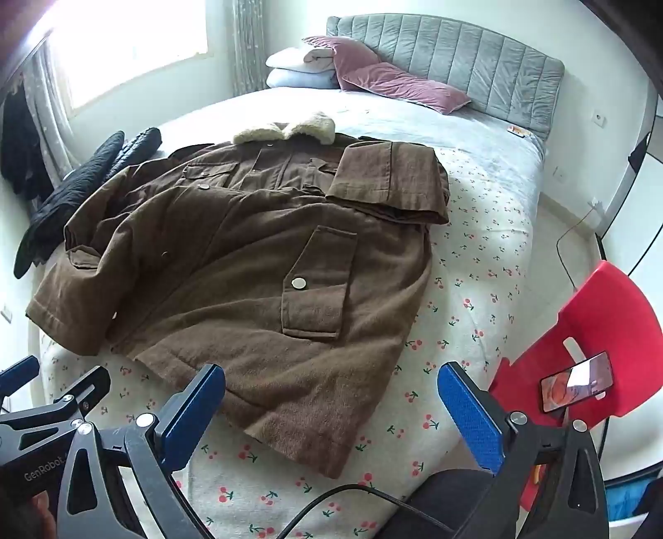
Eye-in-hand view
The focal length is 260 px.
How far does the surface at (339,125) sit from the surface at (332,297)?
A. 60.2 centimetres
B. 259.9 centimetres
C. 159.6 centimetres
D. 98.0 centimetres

A.

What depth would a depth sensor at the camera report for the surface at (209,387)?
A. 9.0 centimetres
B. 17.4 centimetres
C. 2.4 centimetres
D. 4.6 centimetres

A.

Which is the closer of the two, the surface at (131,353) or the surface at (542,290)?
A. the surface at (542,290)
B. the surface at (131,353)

B.

